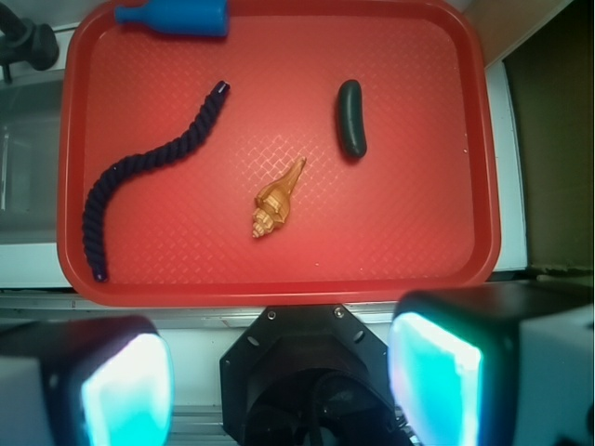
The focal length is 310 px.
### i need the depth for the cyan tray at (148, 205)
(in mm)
Cyan tray not visible.

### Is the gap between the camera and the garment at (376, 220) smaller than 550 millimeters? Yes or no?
No garment in this image.

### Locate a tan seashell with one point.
(276, 200)

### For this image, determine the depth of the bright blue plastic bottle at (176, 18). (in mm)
About 270 millimeters.

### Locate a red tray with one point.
(278, 269)

